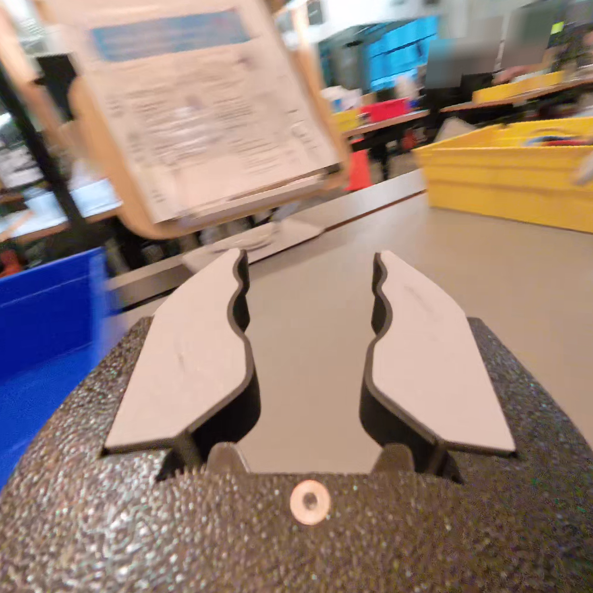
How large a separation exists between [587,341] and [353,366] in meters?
0.177

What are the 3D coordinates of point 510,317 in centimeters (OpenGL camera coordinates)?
(18.9, -1.7, -27.7)

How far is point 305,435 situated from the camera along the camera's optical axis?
0.746 ft

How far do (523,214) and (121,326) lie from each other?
21.87 inches

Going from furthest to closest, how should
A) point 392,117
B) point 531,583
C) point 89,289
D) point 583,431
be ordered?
point 392,117, point 89,289, point 583,431, point 531,583

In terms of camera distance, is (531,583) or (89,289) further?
(89,289)

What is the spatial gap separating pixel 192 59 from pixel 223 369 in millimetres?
526

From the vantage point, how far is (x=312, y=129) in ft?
1.605

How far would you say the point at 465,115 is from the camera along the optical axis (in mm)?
3066

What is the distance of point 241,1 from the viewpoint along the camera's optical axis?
479 millimetres

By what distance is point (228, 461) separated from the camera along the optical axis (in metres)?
0.060

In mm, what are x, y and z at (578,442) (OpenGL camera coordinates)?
(53, -27, -60)

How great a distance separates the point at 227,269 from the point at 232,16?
0.551 metres

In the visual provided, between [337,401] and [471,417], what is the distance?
18.8cm

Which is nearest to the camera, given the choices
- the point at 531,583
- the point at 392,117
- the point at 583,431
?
the point at 531,583

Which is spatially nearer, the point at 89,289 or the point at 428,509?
the point at 428,509

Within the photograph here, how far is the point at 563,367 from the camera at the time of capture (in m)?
0.222

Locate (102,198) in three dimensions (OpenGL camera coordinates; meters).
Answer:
(-0.948, 0.493, -1.630)

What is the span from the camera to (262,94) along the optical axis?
0.471 m

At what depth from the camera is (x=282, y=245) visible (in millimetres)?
548

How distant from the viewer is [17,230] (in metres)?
1.413

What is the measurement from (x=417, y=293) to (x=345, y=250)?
396 millimetres
